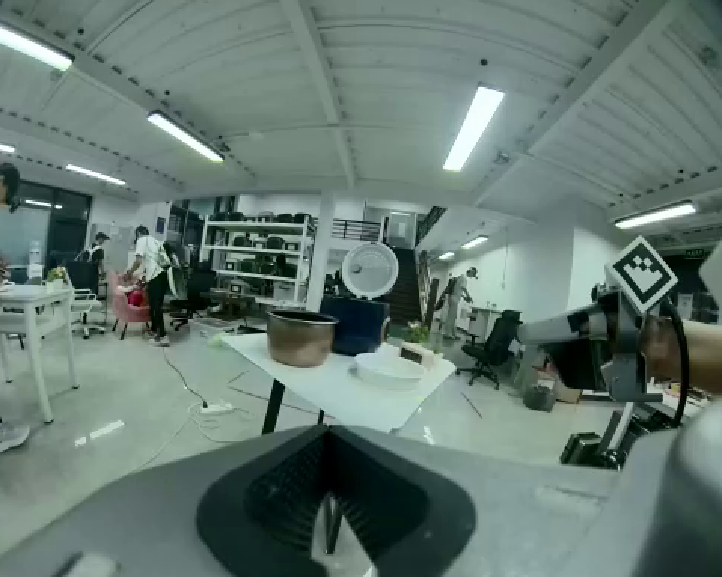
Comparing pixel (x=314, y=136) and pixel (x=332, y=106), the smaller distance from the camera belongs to pixel (x=332, y=106).
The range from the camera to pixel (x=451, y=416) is 1.91 metres.
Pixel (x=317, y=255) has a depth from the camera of 3.95 metres.
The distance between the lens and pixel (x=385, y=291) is 1.05 metres.
